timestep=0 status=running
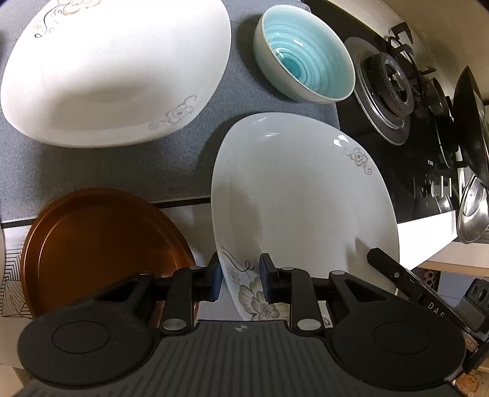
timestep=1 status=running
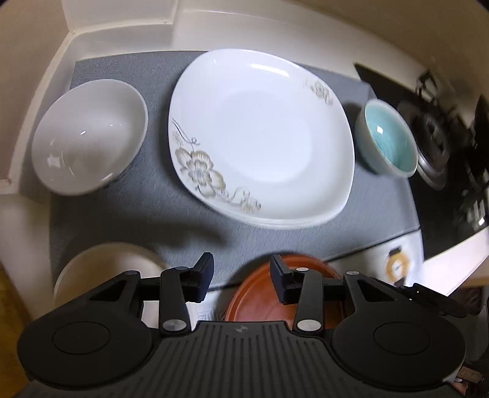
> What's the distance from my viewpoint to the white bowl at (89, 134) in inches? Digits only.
7.8
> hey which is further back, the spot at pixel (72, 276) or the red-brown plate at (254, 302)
red-brown plate at (254, 302)
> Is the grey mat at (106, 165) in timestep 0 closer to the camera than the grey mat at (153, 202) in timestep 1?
yes
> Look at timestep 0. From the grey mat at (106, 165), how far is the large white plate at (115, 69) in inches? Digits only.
3.2
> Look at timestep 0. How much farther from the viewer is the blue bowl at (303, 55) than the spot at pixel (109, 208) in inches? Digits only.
2.9
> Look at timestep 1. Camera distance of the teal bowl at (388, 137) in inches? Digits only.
12.2
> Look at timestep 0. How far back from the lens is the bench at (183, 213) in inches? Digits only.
7.0
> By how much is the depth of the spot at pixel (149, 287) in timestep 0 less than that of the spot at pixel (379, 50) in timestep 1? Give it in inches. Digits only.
12.3
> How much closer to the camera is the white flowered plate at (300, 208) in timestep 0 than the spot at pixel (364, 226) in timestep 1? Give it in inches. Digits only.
3.2
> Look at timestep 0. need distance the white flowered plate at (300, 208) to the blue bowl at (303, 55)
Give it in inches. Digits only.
7.2
